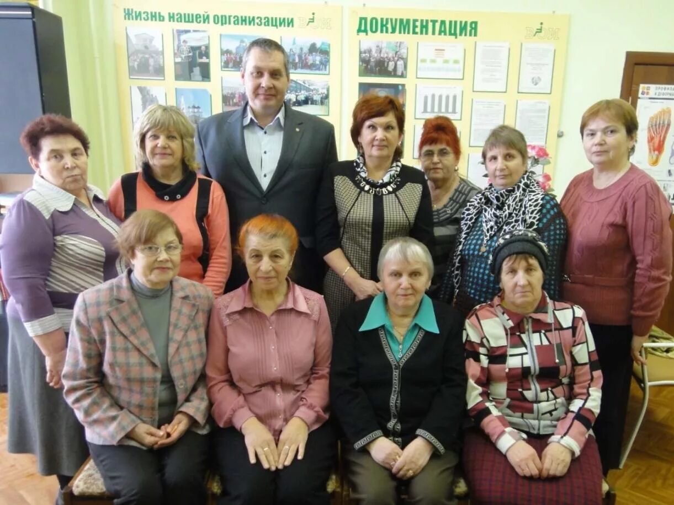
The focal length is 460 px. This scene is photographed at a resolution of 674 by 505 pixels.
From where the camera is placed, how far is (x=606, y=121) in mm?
1853

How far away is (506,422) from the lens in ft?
5.39

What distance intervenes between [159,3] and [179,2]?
0.14m

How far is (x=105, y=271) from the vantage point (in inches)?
69.6

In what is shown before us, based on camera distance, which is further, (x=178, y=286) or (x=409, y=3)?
(x=409, y=3)

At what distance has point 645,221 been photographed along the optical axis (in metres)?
1.77

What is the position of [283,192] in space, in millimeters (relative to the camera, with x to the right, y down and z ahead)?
(-238, -267, 2055)

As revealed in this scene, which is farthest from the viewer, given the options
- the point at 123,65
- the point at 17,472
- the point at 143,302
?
the point at 123,65

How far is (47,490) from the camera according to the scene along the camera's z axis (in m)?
2.15

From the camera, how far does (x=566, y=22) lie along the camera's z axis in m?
3.49

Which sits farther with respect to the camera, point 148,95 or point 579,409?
point 148,95

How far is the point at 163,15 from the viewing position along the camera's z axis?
10.9 feet

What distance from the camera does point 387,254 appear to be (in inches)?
67.0

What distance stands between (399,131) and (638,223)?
3.28ft

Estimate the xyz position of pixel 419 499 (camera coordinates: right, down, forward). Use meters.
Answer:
(0.27, 0.79, 1.48)

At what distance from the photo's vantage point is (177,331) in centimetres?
159

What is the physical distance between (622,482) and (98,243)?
8.79 ft

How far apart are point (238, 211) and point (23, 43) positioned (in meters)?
1.82

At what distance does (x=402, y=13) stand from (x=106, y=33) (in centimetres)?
216

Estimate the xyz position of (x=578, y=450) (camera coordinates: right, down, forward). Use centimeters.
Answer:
(82, 67, 156)

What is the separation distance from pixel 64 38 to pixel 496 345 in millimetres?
3319

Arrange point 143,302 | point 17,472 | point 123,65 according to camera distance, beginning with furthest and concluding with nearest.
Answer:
point 123,65
point 17,472
point 143,302

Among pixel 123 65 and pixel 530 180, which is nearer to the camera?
pixel 530 180
